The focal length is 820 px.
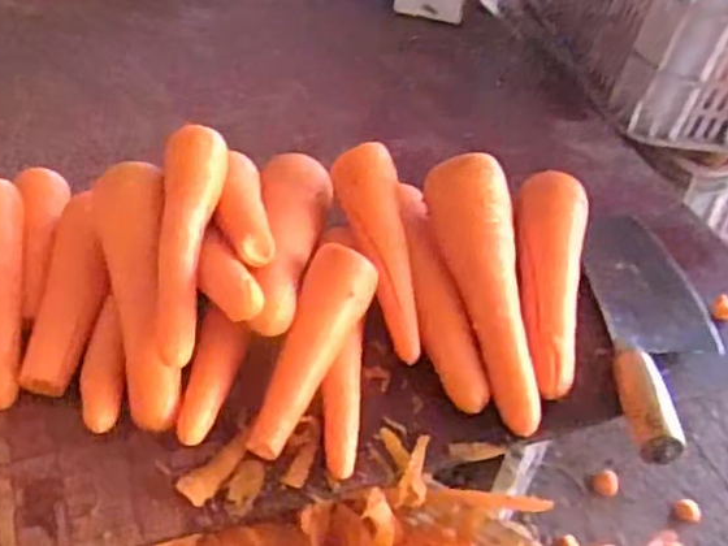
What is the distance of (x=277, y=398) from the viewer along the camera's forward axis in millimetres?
547

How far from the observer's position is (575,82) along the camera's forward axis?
3.091ft

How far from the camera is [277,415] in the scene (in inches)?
21.40

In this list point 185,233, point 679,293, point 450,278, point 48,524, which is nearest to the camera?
point 48,524

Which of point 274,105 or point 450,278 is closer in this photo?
point 450,278

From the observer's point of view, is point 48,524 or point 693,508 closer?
point 48,524

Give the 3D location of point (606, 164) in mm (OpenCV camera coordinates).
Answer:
(230, -103, 797)

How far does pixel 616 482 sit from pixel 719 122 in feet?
1.34

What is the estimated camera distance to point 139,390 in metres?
0.53

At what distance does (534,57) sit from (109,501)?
0.71 metres

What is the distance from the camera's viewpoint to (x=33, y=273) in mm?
608

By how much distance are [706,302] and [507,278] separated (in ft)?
0.61

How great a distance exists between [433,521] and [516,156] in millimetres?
368

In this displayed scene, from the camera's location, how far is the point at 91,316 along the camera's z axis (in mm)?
577

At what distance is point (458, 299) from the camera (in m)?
0.61

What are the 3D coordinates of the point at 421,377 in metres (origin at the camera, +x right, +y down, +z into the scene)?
(0.041, 0.075, 0.592)

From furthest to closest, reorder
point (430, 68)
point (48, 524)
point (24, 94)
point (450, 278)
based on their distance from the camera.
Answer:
1. point (430, 68)
2. point (24, 94)
3. point (450, 278)
4. point (48, 524)

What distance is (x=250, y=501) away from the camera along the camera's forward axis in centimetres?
52.0

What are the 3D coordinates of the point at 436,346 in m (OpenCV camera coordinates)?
(0.052, 0.053, 0.595)

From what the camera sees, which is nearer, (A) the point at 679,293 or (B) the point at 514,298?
(B) the point at 514,298

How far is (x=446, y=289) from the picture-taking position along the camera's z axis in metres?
0.61

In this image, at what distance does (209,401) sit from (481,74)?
55.2cm

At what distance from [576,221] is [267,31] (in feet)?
1.51
